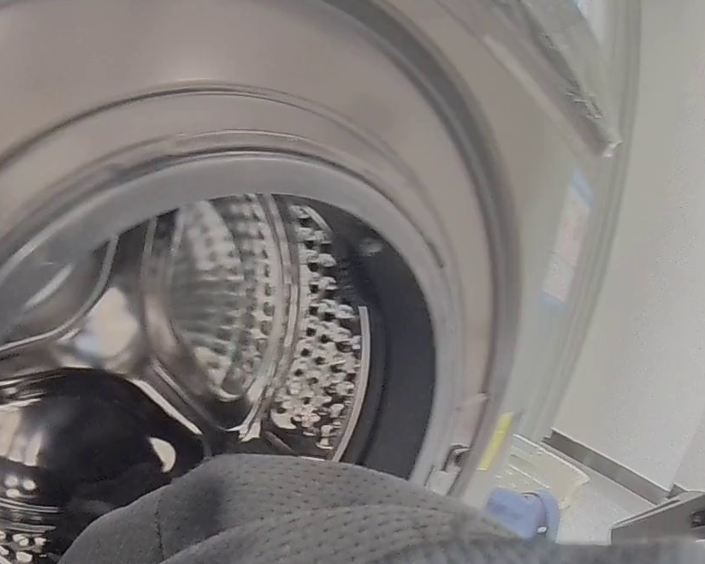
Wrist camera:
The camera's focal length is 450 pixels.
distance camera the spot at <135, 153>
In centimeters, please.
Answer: Around 13.3cm.
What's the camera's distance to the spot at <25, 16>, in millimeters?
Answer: About 102mm from the camera.
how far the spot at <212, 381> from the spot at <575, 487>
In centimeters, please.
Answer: They're about 70.7cm apart.
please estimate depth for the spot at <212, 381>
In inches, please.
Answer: It's roughly 19.8in from the lens.
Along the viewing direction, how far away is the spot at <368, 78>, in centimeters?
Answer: That's 20.0cm.
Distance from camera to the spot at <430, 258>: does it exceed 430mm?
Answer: no
